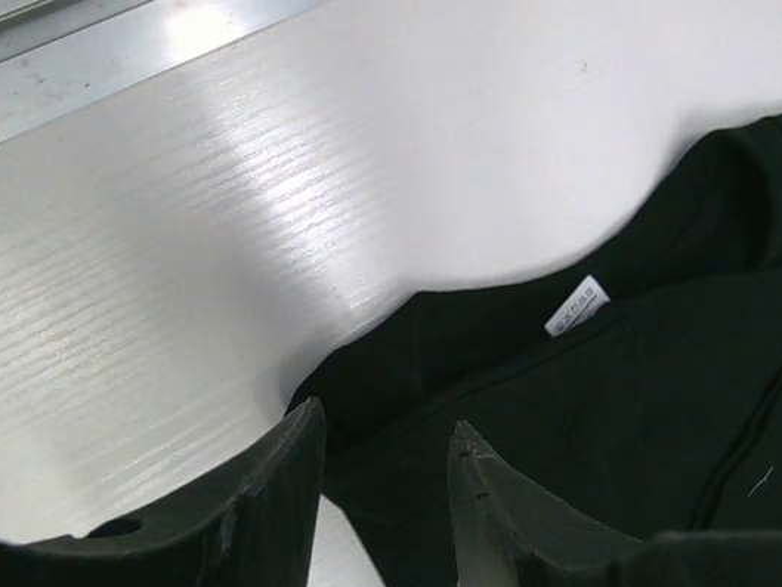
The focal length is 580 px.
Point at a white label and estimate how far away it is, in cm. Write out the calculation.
Location: (578, 306)
Endpoints: (550, 336), (600, 285)
Span in pixels = √((600 − 550)² + (336 − 285)²) = 71 px
Real span ≈ 2.6 cm
Distance = focal length × real span / span in pixels = 580 × 2.6 / 71 = 21.2 cm
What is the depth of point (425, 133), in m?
0.18
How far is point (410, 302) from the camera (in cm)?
19.0
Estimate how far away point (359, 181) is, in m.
0.18
